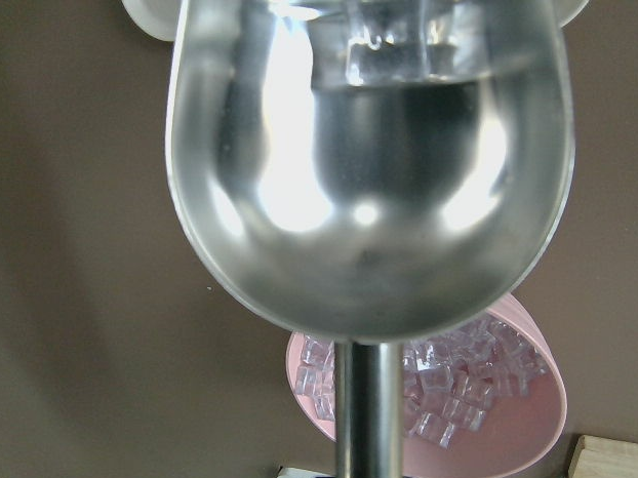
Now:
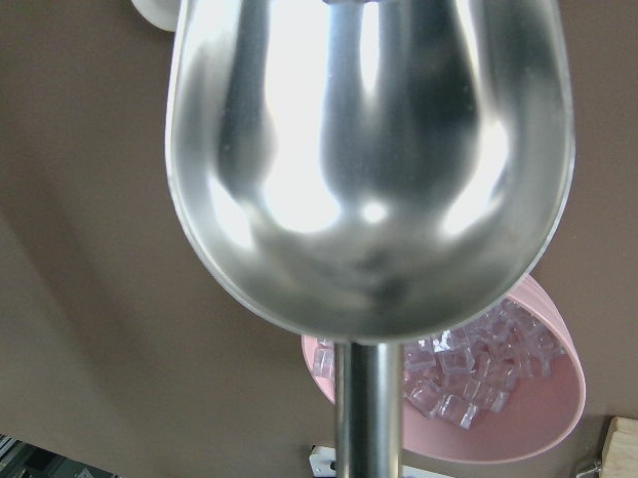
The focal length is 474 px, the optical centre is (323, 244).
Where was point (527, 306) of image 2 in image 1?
[513, 323]
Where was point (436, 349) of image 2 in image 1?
[418, 367]
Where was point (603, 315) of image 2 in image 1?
[575, 336]
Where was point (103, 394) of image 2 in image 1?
[57, 413]
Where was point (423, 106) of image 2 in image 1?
moved
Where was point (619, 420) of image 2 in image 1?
[586, 438]
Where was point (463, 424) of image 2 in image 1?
[441, 442]
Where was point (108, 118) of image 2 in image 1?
[89, 125]
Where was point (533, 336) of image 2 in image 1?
[516, 355]
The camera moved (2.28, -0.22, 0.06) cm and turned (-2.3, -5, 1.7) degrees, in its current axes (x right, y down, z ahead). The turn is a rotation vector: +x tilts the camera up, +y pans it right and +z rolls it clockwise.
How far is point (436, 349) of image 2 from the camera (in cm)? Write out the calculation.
Same point in image 1: (418, 367)
Lens distortion: small
Corrected for the turn = (418, 367) rotated by (2.3, 5, -1.7) degrees = (464, 346)
Parallax in x = 464 - 436 = 28 px
Pixels from centre = 464 - 323 = 141 px
Depth = (focal length × move right - pixels from centre × move ahead) / parallax = (474 × 2.28 - 141 × 0.06) / 28 = (1080.72 - 8.46) / 28 = 1072.26 / 28 = 38.3 cm
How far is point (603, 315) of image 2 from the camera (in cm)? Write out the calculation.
Same point in image 1: (575, 336)
Lens distortion: small
Corrected for the turn = (575, 336) rotated by (2.3, 5, -1.7) degrees = (631, 312)
Parallax in x = 631 - 603 = 28 px
Pixels from centre = 631 - 323 = 308 px
Depth = (focal length × move right - pixels from centre × move ahead) / parallax = (474 × 2.28 - 308 × 0.06) / 28 = (1080.72 - 18.48) / 28 = 1062.24 / 28 = 37.9 cm
